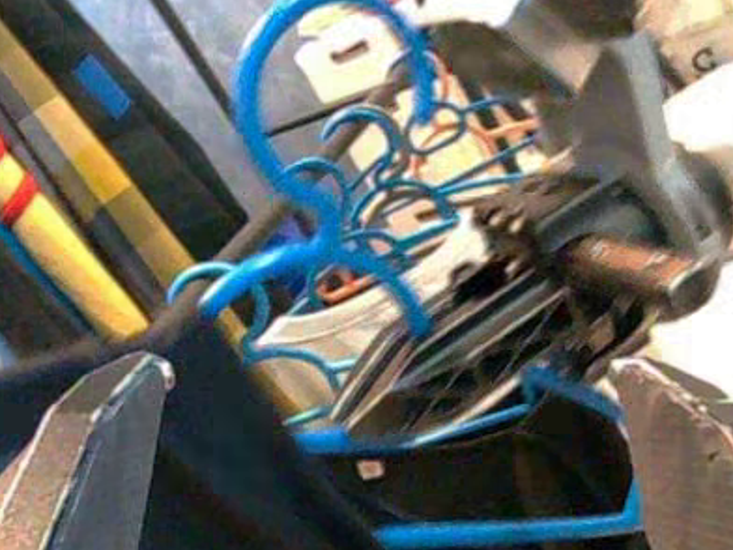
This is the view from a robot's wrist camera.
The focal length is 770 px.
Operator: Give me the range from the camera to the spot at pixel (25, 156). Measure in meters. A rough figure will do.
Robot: The depth is 0.49 m.
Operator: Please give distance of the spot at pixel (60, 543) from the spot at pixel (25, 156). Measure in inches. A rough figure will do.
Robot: ~19 in
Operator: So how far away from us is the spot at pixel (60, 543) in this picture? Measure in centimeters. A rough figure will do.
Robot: I'd estimate 7 cm.
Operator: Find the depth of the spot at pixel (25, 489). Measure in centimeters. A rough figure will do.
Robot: 7 cm or so.
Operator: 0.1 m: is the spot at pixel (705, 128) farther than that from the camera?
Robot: yes
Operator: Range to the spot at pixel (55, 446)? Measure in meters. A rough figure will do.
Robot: I'd say 0.08 m.
